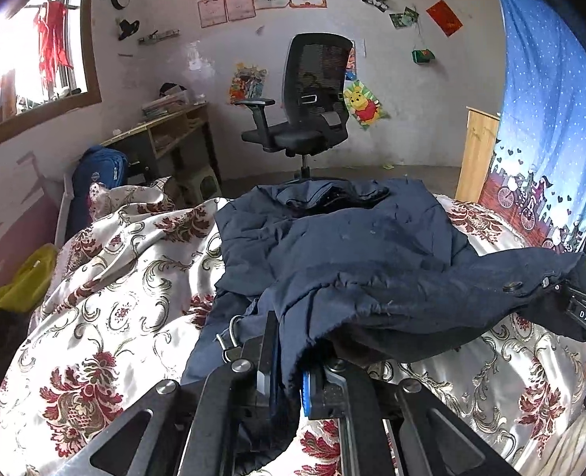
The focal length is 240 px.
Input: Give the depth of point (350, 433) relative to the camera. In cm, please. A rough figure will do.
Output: About 4 centimeters
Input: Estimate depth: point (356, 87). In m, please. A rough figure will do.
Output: About 1.67 meters
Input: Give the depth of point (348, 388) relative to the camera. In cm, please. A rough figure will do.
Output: About 6 centimeters
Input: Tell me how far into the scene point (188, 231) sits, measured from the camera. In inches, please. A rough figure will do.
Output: About 21 inches
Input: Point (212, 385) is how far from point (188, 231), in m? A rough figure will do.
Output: About 0.53 meters
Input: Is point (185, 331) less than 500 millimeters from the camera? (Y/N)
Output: Y
